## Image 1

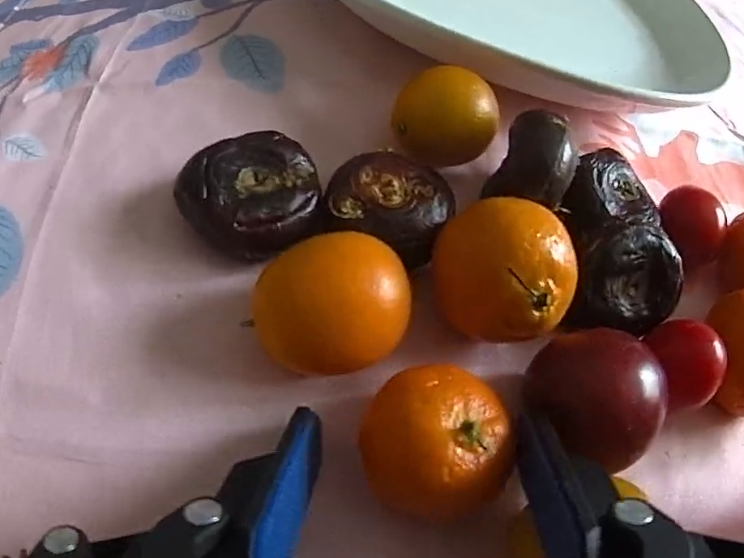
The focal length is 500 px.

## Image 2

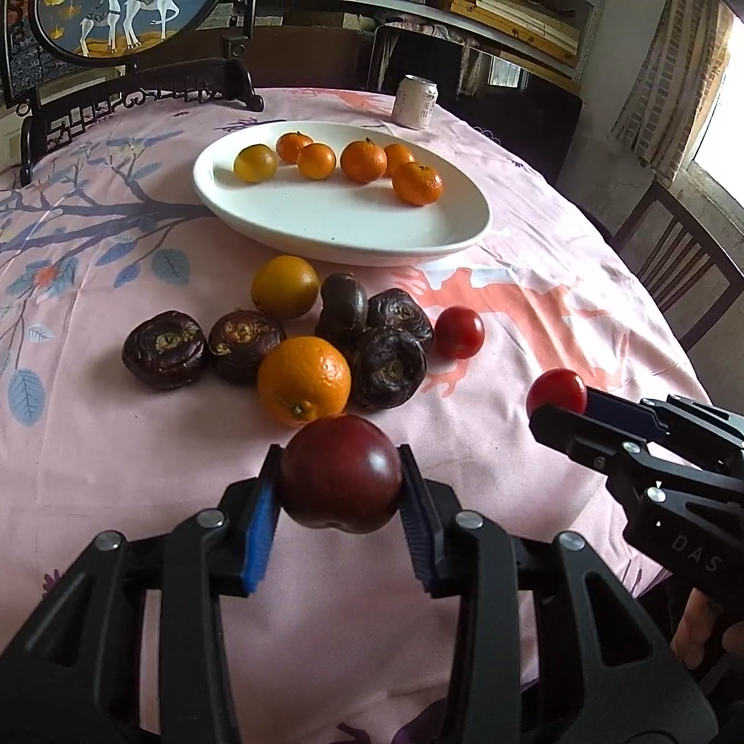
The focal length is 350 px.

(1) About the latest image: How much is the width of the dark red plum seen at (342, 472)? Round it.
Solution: 0.04 metres
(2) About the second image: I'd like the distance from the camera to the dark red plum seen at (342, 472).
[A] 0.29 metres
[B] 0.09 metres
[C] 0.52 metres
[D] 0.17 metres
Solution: B
